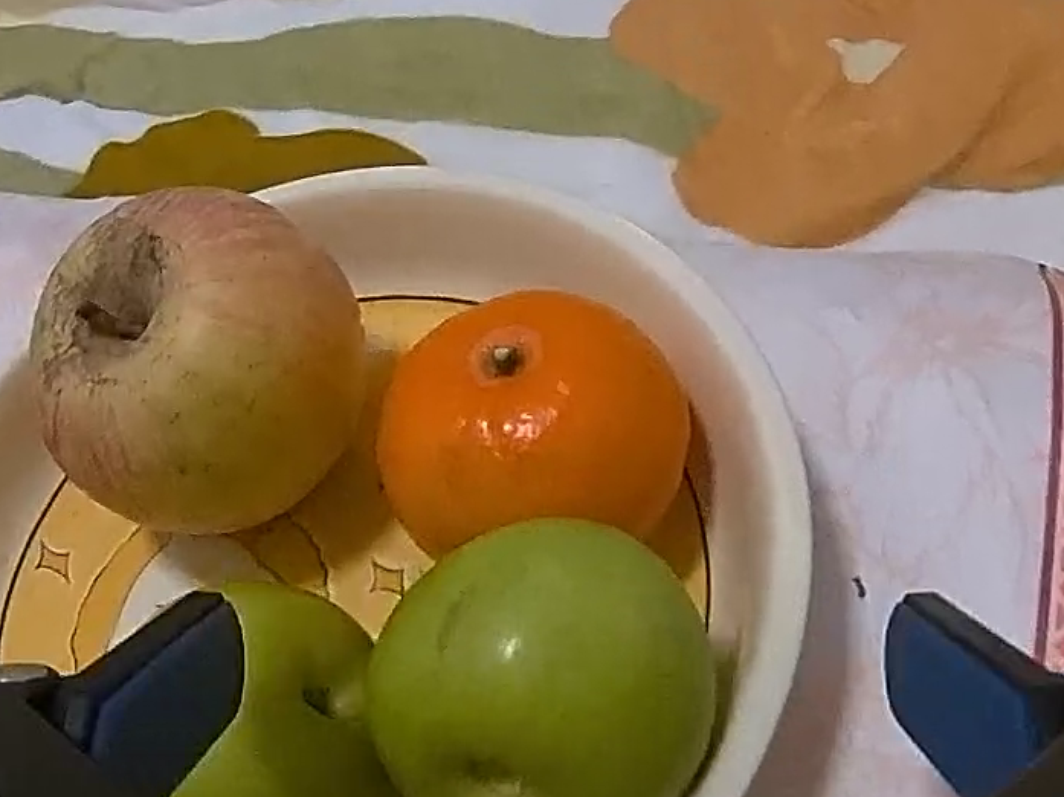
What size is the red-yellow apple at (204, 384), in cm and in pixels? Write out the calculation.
Actual size ≈ 7.0 cm
Edges: (166, 190), (233, 533)
Size in pixels = √((233 - 166)² + (533 - 190)²) = 349 px
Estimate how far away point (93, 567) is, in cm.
24.8
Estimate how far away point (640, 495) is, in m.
0.198
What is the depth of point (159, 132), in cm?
68.5
